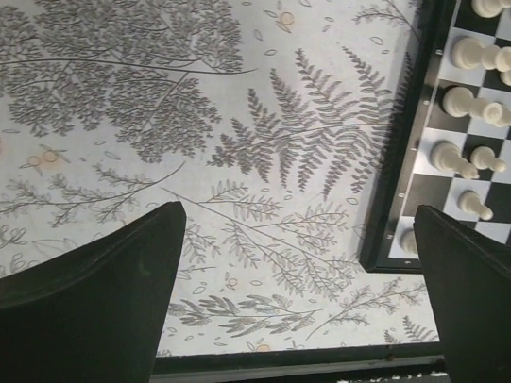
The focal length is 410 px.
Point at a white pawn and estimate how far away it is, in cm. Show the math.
Position in the image: (470, 204)
Edge pixels: (461, 194), (487, 219)
Size in pixels = √((487 - 461)² + (219 - 194)²) = 36 px
Physical size ≈ 2.4 cm
Distance = focal length × physical size / size in pixels = 410 × 2.4 / 36 = 27.3 cm
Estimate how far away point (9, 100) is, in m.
0.22
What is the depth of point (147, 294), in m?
0.11
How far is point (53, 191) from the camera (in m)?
0.24
